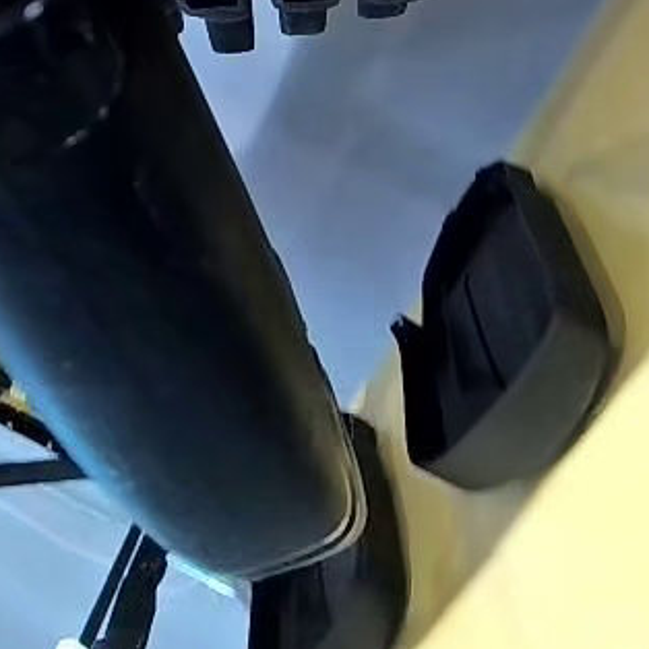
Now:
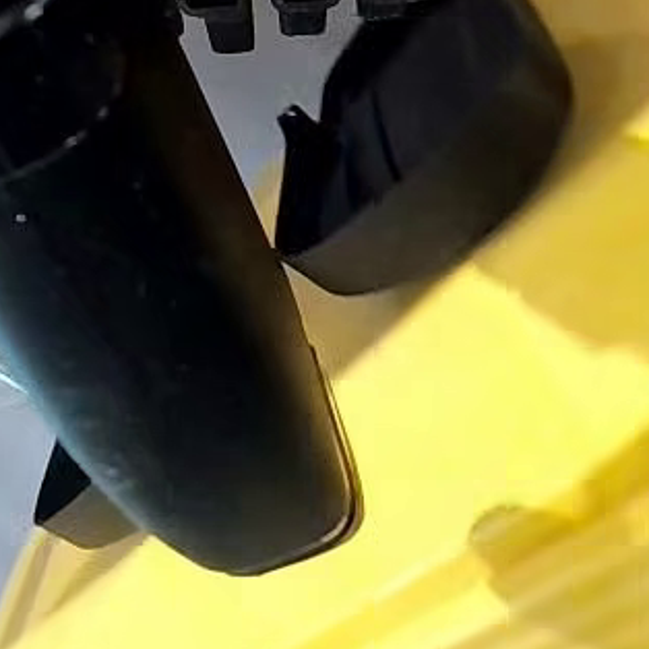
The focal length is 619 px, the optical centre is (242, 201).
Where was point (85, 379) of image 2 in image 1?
on the gripper
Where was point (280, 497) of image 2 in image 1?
on the gripper
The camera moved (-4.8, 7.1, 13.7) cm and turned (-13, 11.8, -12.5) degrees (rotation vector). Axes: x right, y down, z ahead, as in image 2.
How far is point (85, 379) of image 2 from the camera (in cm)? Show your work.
Same point in image 1: it moves with the camera, so can't triangulate
Depth by eye ≈ 6.4 cm
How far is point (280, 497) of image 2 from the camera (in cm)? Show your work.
Same point in image 1: it moves with the camera, so can't triangulate
Depth by eye ≈ 7.8 cm
